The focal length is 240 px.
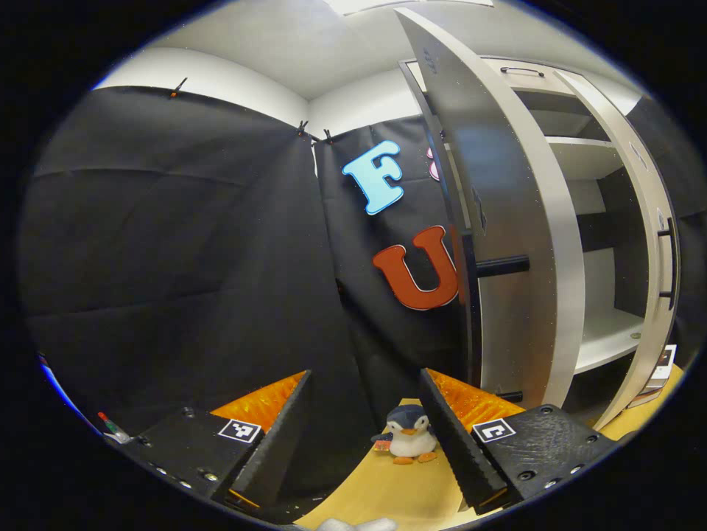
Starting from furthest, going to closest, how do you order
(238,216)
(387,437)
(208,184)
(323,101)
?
(323,101)
(238,216)
(208,184)
(387,437)

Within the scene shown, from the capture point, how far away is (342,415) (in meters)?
0.857

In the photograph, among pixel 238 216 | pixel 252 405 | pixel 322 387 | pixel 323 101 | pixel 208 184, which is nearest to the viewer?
pixel 252 405

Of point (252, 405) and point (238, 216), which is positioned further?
point (238, 216)

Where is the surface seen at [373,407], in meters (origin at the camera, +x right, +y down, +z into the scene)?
(0.083, 0.829, 1.024)

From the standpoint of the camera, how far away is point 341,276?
103.7 centimetres

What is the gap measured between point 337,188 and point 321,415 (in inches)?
43.63

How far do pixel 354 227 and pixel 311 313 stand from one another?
1.464 feet

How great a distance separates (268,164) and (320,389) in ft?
3.258

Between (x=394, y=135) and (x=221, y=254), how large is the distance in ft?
3.023

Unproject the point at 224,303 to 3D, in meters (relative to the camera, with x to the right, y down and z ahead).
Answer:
(-0.377, 0.122, 0.616)

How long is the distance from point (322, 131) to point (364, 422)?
170.9 cm

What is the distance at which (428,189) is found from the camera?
90.6 cm

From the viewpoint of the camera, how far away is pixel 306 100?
1645 millimetres

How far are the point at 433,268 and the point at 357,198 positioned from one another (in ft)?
1.562

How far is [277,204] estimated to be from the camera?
815mm

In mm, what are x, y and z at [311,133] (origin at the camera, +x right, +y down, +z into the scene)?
(-236, -775, 1046)

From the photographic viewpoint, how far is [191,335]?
1.683 ft

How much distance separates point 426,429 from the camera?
439 mm

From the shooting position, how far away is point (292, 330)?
794 mm

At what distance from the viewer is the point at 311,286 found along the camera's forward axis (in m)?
0.898

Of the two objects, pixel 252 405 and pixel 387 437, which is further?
pixel 387 437

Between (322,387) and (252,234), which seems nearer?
(252,234)
